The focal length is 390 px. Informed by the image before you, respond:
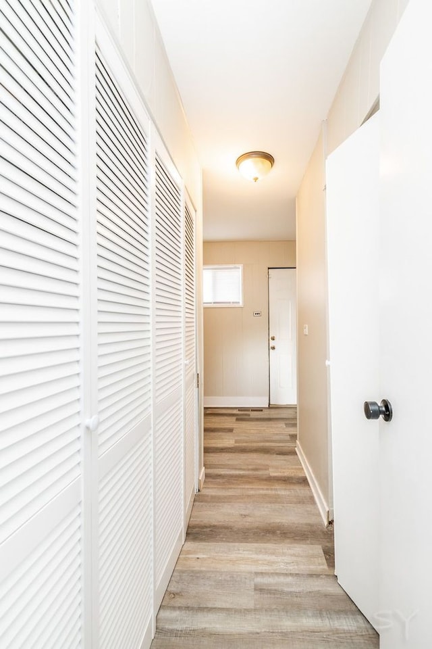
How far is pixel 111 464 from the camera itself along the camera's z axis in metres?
1.08

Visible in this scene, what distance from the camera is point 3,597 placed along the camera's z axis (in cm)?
60

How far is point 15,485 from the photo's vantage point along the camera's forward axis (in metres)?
0.63

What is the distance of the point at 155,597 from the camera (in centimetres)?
156

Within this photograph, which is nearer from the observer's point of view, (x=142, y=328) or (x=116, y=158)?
(x=116, y=158)

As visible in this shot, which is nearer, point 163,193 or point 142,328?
point 142,328

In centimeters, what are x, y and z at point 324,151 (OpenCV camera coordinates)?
(71, -114, 253)

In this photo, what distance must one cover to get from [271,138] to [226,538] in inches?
105

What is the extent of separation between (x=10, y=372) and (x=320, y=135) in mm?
2674

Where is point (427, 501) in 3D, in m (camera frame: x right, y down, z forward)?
(0.45, 0.38, 0.83)

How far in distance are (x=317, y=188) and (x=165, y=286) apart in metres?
1.57

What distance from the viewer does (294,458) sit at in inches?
143

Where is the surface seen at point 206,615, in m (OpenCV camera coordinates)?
(-0.04, 1.25, 1.65)

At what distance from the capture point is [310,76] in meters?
2.06

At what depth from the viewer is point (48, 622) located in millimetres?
730

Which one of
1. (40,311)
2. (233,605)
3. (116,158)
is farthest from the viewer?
(233,605)

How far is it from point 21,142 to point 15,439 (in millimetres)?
492

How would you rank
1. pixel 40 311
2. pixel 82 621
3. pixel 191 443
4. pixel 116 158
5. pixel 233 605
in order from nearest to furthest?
pixel 40 311 < pixel 82 621 < pixel 116 158 < pixel 233 605 < pixel 191 443

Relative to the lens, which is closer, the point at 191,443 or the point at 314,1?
the point at 314,1

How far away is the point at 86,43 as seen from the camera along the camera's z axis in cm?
89

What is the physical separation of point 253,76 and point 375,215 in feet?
3.78

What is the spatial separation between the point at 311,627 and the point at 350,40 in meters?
2.56

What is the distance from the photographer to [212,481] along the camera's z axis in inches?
122
